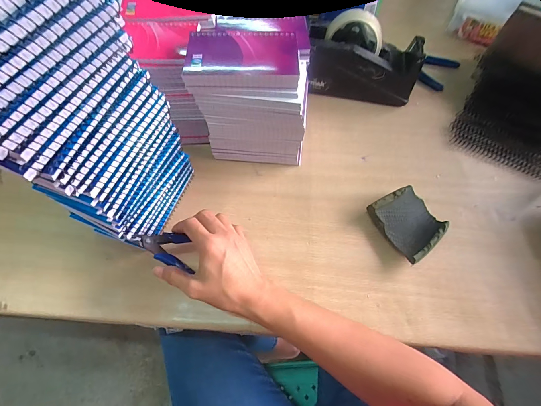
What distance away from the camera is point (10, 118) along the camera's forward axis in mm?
178

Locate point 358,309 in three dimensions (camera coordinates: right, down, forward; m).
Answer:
(0.109, 0.131, 0.349)

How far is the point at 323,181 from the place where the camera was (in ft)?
1.42

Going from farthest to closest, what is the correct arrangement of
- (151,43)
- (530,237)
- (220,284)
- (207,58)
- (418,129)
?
1. (418,129)
2. (530,237)
3. (151,43)
4. (207,58)
5. (220,284)

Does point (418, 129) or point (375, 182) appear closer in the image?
point (375, 182)

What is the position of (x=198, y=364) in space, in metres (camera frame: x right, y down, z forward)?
(-0.121, 0.269, 0.471)

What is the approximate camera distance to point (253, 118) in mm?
360

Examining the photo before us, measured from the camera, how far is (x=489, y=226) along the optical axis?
0.41 metres

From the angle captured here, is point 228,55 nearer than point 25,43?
No

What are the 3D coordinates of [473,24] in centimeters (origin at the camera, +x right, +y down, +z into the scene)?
(40.5, -35.7, 56.4)

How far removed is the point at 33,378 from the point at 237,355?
118.5 centimetres

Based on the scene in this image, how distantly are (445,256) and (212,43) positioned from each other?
403mm

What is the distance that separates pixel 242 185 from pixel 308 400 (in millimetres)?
411

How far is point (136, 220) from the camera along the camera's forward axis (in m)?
0.34

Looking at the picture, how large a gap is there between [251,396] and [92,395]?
3.238ft

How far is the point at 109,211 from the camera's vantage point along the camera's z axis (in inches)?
11.19

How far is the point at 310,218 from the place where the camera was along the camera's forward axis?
1.329 feet

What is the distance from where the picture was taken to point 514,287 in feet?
1.19

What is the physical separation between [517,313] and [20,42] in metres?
0.54

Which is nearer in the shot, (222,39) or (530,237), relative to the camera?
(222,39)

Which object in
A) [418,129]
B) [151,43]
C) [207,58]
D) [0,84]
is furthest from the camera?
[418,129]

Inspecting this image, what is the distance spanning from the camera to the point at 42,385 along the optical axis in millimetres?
1110

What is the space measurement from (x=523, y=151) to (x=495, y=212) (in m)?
0.14
